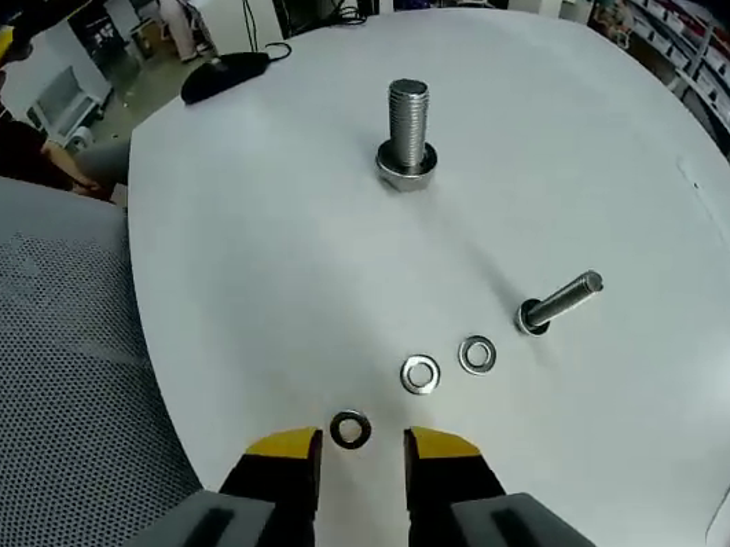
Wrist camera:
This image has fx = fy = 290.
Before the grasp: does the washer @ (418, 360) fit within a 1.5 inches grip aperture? Yes.
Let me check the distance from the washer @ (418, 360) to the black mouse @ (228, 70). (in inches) It's about 13.8 inches.
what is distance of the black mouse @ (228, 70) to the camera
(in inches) 9.0 inches or so.
